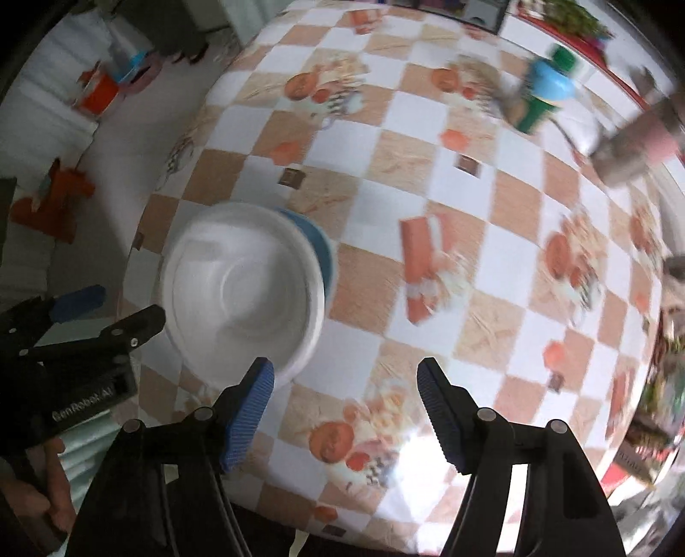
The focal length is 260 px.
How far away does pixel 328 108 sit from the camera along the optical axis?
0.236m

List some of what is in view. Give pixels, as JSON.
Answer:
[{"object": "blue-and-green bottle", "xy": [544, 99]}, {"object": "pink-and-metal tumbler", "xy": [638, 145]}]

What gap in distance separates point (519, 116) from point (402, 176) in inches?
6.59

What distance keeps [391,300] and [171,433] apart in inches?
7.50

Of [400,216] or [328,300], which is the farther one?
[400,216]

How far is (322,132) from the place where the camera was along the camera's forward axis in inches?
9.24

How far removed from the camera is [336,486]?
0.718 feet

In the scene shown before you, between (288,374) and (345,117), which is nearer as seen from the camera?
(288,374)

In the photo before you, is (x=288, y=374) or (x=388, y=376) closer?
(x=288, y=374)

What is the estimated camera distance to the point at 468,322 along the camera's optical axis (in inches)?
8.51

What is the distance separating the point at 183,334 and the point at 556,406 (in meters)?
0.371

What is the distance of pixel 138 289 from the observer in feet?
0.788

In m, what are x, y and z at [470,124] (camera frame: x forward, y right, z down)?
(0.222, 0.137, -0.184)

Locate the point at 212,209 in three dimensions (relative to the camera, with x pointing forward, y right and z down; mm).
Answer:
(170, -97, -61)

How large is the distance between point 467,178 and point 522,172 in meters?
0.074

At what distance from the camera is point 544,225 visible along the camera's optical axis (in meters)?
0.211

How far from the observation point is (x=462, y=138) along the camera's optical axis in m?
0.223

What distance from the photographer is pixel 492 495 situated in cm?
4.3
